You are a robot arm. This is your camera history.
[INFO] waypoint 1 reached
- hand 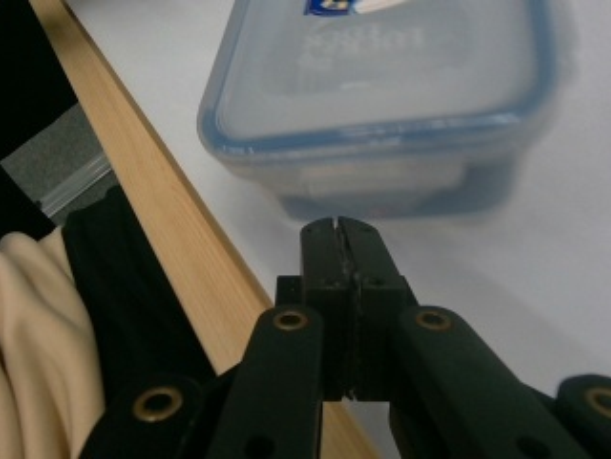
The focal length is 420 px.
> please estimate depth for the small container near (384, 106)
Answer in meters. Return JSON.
{"result_m": 0.099}
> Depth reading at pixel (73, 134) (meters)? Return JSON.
{"result_m": 1.301}
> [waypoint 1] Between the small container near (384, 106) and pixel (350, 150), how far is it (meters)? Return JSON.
{"result_m": 0.013}
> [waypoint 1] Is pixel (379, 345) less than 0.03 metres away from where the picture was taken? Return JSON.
{"result": false}
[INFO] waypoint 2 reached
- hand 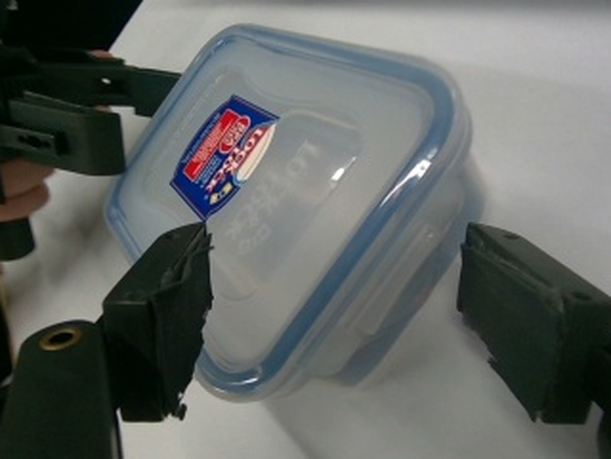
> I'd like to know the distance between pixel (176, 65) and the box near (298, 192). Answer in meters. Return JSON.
{"result_m": 0.239}
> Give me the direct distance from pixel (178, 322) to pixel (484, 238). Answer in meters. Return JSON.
{"result_m": 0.064}
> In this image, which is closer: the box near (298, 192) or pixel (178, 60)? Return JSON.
{"result": "box near (298, 192)"}
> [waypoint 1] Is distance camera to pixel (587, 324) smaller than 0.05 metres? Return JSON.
{"result": false}
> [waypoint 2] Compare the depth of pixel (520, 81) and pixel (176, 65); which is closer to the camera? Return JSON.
{"result": "pixel (520, 81)"}
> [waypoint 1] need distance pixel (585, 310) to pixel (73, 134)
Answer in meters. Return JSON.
{"result_m": 1.474}
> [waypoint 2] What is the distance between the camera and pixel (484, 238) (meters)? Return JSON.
{"result_m": 0.088}
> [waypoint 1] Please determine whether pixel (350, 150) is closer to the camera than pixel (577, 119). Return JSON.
{"result": true}
